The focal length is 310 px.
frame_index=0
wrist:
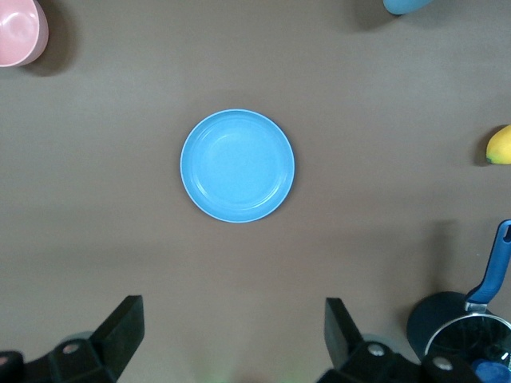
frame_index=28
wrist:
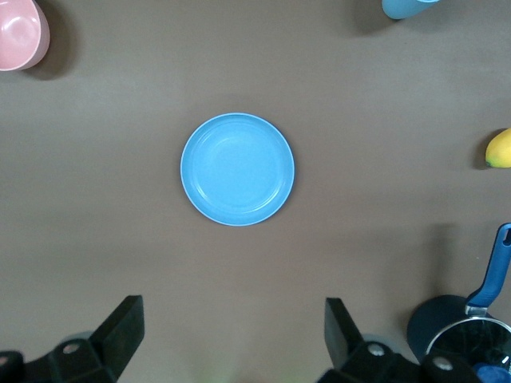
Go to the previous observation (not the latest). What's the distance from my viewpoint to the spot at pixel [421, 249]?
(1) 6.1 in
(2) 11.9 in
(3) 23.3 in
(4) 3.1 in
(3)
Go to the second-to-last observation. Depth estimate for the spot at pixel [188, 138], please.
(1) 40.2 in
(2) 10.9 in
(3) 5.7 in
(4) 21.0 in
(4)
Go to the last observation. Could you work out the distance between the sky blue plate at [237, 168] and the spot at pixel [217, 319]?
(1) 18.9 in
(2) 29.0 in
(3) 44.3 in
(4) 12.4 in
(4)
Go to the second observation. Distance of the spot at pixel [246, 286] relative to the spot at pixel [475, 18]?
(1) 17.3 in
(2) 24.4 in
(2)
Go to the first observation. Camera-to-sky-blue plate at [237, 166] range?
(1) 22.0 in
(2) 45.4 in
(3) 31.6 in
(1)
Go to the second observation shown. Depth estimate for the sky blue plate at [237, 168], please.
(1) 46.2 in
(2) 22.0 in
(2)
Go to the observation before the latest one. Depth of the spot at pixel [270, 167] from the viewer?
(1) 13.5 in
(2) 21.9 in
(2)
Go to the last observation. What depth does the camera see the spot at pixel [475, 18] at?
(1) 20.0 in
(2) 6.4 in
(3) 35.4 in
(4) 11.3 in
(1)
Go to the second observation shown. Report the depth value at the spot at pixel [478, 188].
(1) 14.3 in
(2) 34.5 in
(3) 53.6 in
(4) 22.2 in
(4)
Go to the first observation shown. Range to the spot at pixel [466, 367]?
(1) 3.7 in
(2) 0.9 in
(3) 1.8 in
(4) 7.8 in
(1)
